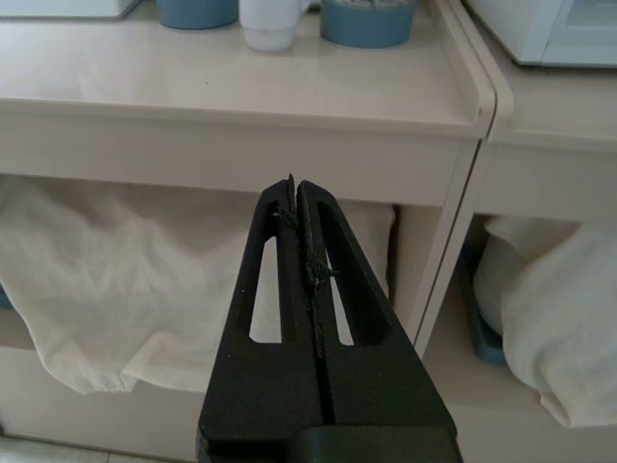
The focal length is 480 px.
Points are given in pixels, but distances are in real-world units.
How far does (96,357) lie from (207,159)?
1.598 ft

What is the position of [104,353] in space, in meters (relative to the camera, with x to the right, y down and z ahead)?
(-0.353, 0.211, 0.797)

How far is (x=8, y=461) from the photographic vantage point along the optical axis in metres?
0.992

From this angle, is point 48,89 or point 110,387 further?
point 110,387

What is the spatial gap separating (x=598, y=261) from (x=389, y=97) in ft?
1.335

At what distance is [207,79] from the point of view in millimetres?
509

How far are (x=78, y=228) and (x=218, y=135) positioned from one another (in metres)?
0.428

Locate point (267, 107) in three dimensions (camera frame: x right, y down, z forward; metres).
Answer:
(-0.041, -0.122, 0.466)

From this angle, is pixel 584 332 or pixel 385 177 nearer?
pixel 385 177

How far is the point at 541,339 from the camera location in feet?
2.536

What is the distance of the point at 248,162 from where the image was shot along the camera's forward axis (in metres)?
0.502

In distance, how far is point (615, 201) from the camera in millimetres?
506

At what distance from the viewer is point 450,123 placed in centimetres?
45.8

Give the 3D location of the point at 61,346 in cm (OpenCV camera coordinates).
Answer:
(-42.5, 19.8, 78.8)

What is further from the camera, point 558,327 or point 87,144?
point 558,327

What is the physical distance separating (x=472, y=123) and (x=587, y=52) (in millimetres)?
184

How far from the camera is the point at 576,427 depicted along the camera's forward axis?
0.794 m

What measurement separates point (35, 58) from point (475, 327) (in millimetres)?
790

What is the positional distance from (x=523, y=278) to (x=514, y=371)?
0.172 meters

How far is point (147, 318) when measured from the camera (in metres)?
0.802

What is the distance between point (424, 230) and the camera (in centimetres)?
61.5
